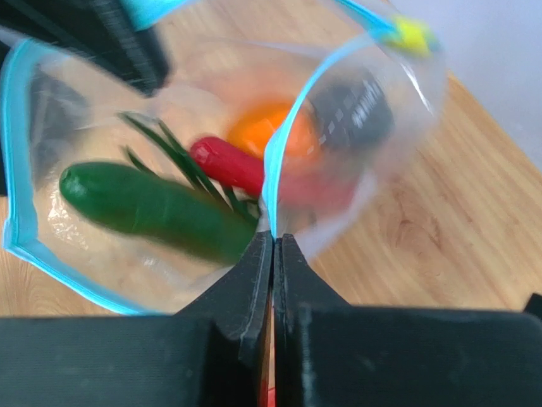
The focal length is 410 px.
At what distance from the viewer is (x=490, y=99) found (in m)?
0.448

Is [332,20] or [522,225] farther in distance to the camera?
[332,20]

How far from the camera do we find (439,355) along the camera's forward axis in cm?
3.2

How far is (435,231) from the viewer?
0.415 m

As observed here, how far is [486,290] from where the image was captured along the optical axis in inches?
15.26

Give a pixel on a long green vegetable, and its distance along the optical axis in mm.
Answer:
(148, 207), 191 mm

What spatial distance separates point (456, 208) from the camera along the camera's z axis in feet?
1.384

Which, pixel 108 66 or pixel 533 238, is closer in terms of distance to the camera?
pixel 108 66

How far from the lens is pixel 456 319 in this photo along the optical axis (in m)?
0.034

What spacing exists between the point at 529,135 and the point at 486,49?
100 mm

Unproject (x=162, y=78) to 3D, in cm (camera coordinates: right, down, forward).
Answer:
(-4.3, -4.9, 15.9)

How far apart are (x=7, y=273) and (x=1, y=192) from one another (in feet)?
0.332

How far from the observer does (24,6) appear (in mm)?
141

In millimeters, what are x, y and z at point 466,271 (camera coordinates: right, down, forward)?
(191, 66, 397)

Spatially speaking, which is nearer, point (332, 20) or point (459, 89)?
point (459, 89)

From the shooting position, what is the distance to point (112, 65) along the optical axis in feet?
0.497

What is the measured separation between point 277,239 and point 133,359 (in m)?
0.106

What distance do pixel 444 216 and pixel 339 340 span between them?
42.5cm
